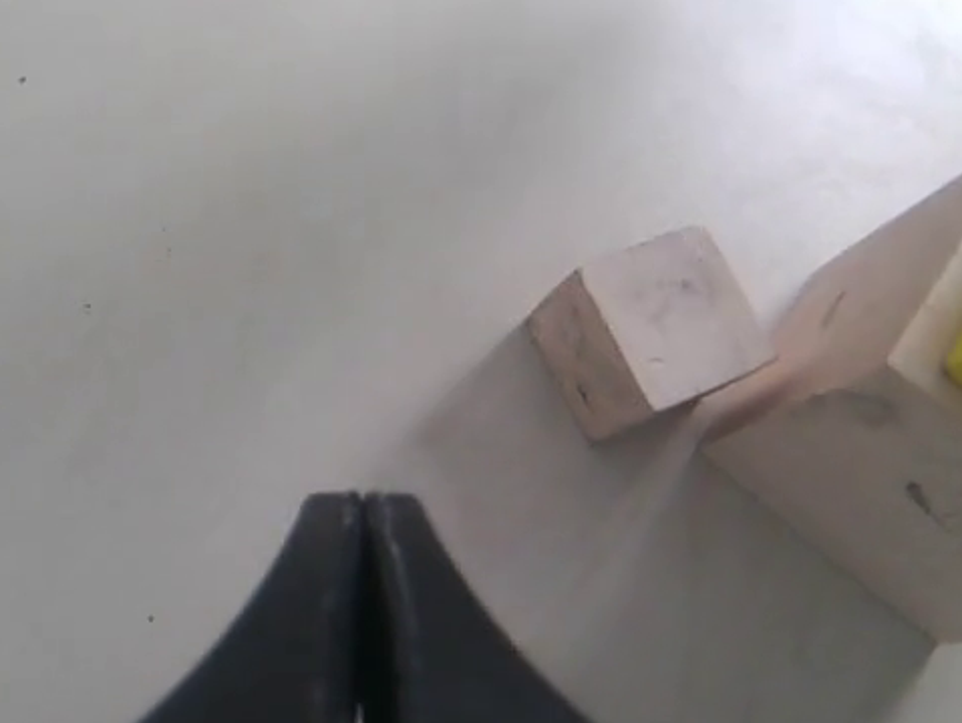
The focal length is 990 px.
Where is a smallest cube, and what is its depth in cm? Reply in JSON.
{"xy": [651, 329], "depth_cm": 24.0}
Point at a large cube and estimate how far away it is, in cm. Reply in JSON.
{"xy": [878, 458], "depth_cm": 22.5}
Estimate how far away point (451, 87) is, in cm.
30.5
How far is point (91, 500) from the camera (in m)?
0.24
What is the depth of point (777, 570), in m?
0.27
